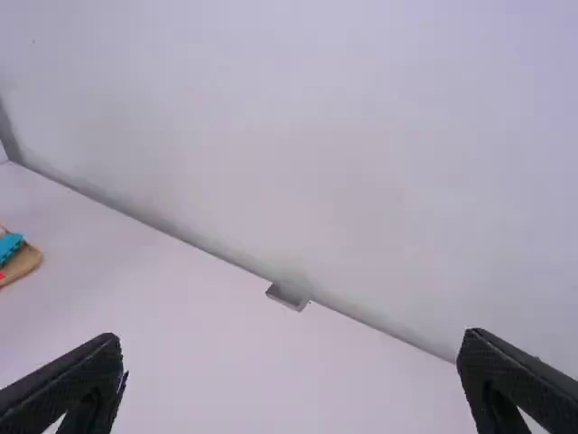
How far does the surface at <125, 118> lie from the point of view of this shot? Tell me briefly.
Estimated at 23.9in.
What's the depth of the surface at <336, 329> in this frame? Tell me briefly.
That's 20.3in.
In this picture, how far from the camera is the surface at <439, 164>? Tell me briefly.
It's about 15.7in away.
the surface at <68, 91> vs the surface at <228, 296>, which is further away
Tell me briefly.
The surface at <68, 91>, it's more distant.
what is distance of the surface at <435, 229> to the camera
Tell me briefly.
17.1in from the camera.
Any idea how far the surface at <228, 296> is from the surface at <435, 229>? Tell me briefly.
Somewhere around 12.4in.
